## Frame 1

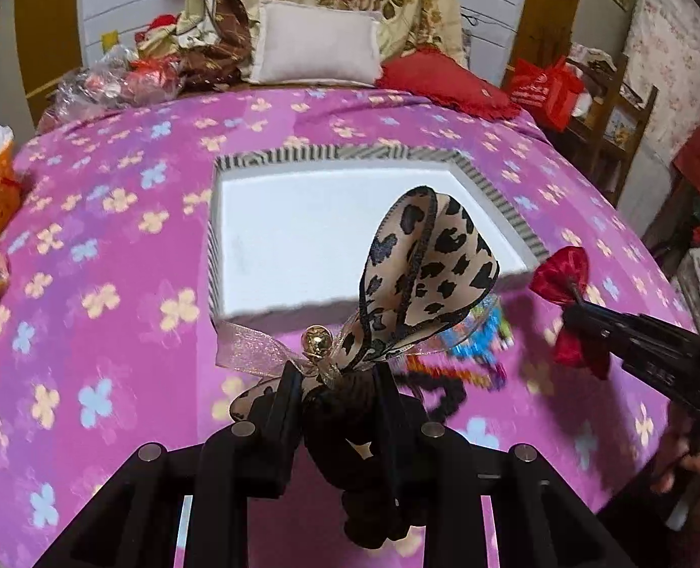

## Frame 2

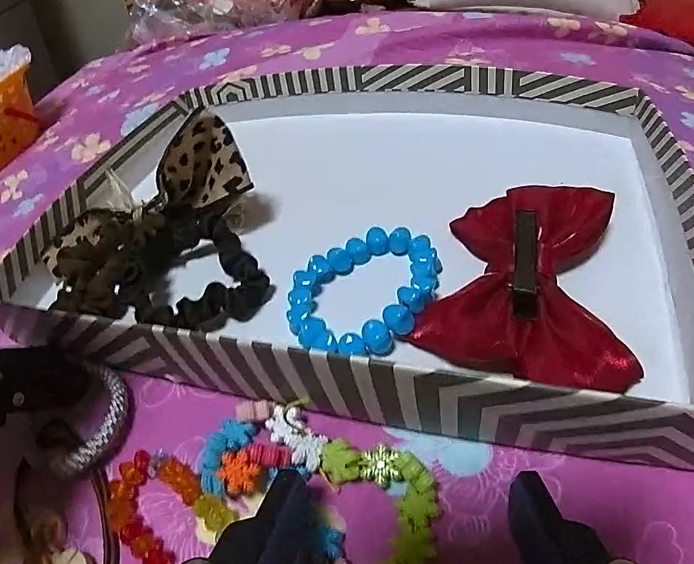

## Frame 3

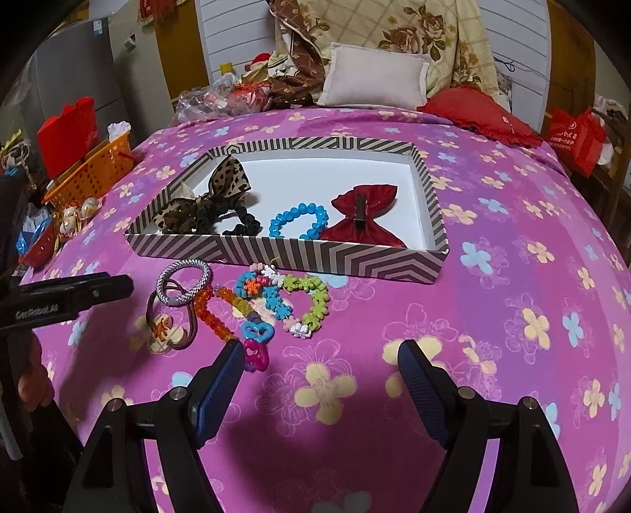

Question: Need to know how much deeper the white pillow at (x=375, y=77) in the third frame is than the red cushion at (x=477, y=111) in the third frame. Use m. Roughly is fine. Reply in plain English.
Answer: The range offset of the white pillow at (x=375, y=77) in the third frame beyond the red cushion at (x=477, y=111) in the third frame is 0.19 meters.

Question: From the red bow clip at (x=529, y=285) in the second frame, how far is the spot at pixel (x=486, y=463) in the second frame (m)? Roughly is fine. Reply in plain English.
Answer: distance from the red bow clip at (x=529, y=285) in the second frame to the spot at pixel (x=486, y=463) in the second frame is roughly 0.06 meters

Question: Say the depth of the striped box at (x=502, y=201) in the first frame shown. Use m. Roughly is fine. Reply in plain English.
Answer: The striped box at (x=502, y=201) in the first frame shown appears at a camera distance of 0.34 meters.

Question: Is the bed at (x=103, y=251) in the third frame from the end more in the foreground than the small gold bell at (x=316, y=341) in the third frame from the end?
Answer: no

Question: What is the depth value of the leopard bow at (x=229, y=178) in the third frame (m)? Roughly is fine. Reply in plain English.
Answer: Looking through the camera, the leopard bow at (x=229, y=178) in the third frame is about 0.25 meters away.

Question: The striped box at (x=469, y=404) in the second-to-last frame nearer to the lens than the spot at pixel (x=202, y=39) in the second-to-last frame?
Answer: yes

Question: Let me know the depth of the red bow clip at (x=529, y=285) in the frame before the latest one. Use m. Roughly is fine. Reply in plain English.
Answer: From the look of it, the red bow clip at (x=529, y=285) in the frame before the latest one is 0.14 meters from the camera.

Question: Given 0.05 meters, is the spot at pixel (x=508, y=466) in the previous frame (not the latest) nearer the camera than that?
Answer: no

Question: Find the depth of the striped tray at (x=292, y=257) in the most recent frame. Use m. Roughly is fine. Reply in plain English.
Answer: The distance between the lens and the striped tray at (x=292, y=257) in the most recent frame is 0.19 meters.

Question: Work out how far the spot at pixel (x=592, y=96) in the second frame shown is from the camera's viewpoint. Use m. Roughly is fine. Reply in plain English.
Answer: The image puts the spot at pixel (x=592, y=96) in the second frame shown at a depth of 0.23 meters.

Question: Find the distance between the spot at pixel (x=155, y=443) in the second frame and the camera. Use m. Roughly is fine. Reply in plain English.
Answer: The distance between the camera and the spot at pixel (x=155, y=443) in the second frame comes out to 0.15 meters.

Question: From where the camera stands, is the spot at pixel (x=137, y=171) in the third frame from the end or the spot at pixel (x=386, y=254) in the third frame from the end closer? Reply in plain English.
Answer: Of the spot at pixel (x=386, y=254) in the third frame from the end and the spot at pixel (x=137, y=171) in the third frame from the end, the one nearer the lens is the spot at pixel (x=386, y=254) in the third frame from the end.

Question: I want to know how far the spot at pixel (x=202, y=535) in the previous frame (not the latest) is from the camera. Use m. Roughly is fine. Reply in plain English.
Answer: The depth of the spot at pixel (x=202, y=535) in the previous frame (not the latest) is 0.12 meters.

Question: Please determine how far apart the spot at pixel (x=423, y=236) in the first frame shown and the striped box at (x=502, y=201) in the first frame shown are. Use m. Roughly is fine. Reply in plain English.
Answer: Straight-line distance, the spot at pixel (x=423, y=236) in the first frame shown to the striped box at (x=502, y=201) in the first frame shown: 0.32 meters.

